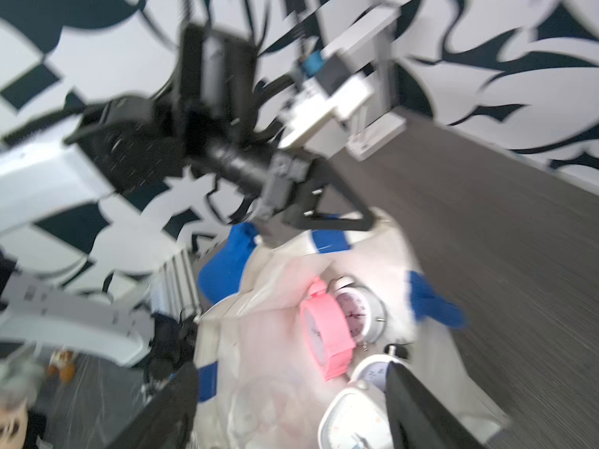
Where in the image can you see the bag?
[441,374]

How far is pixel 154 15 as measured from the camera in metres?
0.455

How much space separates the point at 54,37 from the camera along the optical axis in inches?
16.57

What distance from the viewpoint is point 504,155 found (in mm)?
524

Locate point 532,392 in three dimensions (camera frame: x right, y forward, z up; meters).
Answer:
(0.293, 0.323, -0.198)

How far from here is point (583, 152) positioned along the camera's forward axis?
45.1 cm

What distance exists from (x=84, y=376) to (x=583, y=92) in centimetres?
116.2

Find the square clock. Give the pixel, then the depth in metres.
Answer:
(352, 427), 0.263 metres

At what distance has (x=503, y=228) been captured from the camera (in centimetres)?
44.7

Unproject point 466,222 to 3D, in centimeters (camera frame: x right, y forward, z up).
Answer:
(31.0, 48.0, 0.3)

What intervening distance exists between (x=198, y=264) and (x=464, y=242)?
0.622m

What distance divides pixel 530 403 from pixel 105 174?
527 millimetres

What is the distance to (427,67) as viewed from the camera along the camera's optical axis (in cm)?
61.5

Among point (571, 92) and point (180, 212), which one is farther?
point (180, 212)

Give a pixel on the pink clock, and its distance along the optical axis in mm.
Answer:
(325, 331), 362 mm

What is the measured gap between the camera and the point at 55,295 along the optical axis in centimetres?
34.0

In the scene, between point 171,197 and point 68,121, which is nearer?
point 68,121

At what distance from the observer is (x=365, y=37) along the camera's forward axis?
522 millimetres

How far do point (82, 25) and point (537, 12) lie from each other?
72.0 cm

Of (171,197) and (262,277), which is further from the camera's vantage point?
(171,197)
